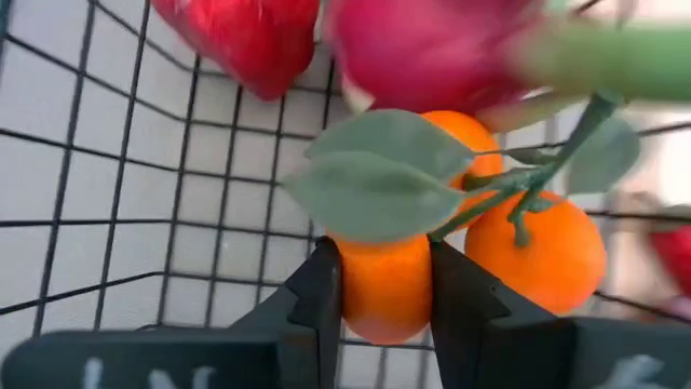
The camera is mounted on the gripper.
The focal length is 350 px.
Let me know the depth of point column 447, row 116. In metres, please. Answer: Roughly 0.12 metres.
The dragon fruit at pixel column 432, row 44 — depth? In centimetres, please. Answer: Roughly 12 centimetres.
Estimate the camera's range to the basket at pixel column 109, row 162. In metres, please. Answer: Roughly 0.18 metres.
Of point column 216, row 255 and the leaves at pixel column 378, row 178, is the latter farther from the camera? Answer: No.
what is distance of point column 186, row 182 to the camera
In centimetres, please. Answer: Roughly 19 centimetres.
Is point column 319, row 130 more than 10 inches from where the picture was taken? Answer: No.
